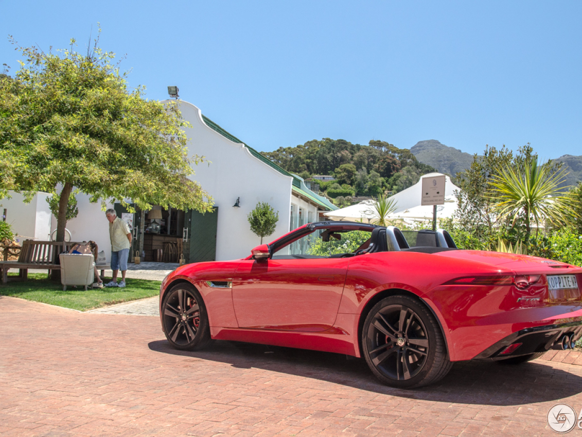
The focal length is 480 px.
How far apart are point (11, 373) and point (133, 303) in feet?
17.3

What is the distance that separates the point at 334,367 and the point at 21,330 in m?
4.25

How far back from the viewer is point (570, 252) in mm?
6836

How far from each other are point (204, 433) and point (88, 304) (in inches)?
253

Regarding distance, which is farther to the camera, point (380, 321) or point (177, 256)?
point (177, 256)

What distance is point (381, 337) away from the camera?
3784 mm

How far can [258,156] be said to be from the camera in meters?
20.2

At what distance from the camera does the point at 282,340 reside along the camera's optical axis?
4450mm

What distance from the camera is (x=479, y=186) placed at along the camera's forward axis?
526 inches

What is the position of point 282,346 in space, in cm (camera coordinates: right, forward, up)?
(-8, 460, -123)

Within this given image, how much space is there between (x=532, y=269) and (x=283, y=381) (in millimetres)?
2159

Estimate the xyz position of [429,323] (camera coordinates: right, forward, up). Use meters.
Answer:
(1.02, 3.49, -0.77)

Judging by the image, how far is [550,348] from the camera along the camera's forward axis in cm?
361

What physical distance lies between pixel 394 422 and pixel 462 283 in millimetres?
1089

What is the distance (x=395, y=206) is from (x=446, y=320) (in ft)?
47.8

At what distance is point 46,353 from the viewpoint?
4.88m

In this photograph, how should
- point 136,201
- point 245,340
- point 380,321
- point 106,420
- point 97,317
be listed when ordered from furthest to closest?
point 136,201 → point 97,317 → point 245,340 → point 380,321 → point 106,420

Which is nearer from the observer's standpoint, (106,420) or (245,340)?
(106,420)

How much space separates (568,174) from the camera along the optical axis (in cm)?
917

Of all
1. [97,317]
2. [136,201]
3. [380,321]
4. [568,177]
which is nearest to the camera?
[380,321]

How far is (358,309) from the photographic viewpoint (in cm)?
389

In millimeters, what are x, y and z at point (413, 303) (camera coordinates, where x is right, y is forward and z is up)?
(922, 3576, -638)

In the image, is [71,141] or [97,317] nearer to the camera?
[97,317]
